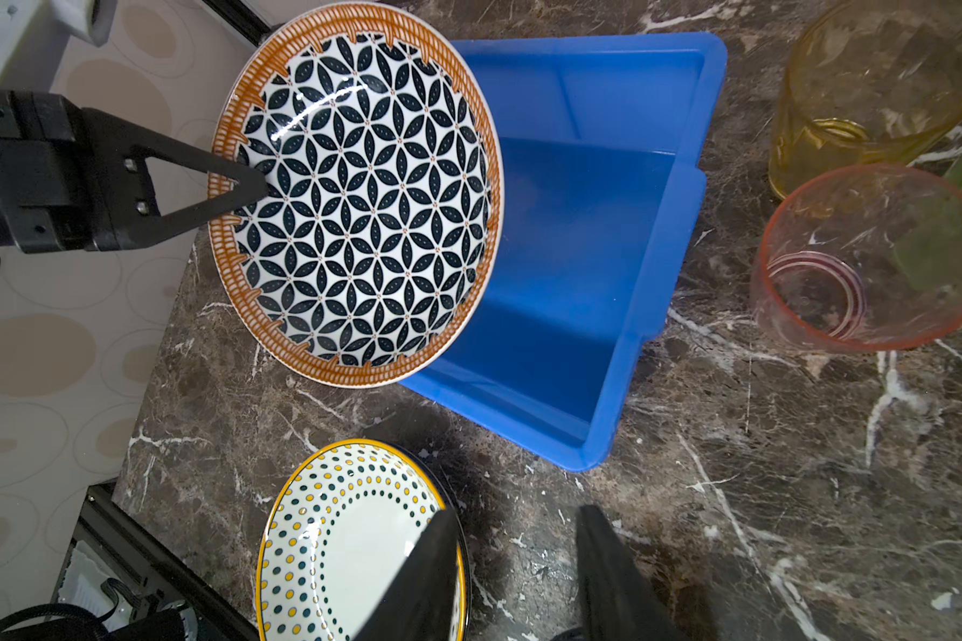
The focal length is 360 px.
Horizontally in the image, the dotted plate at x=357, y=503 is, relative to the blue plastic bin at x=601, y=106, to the left.
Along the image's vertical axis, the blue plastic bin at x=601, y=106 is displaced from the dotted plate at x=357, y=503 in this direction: up.
